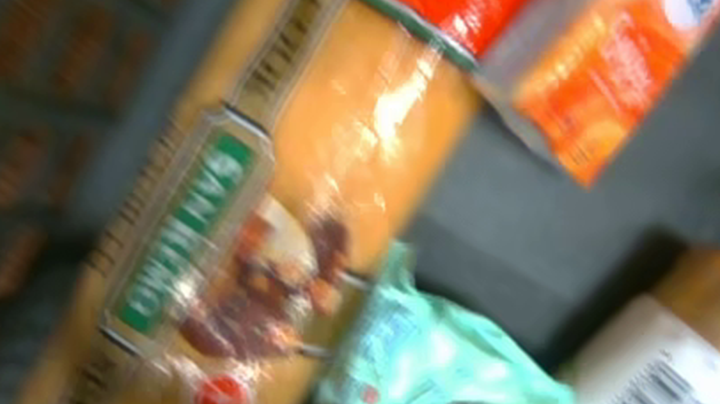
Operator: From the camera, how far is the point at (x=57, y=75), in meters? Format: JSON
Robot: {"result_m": 0.153}
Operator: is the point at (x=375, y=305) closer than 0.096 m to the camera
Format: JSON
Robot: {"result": false}
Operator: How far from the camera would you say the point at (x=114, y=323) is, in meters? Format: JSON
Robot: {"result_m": 0.182}
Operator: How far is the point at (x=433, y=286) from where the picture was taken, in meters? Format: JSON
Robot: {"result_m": 0.211}
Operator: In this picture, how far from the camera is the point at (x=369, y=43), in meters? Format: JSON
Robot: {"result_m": 0.173}
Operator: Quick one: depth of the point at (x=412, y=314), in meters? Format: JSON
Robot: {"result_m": 0.184}
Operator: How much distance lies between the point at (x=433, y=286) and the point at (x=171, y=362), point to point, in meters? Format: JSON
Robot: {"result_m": 0.093}
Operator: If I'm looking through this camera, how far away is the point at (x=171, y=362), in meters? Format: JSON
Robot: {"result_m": 0.182}
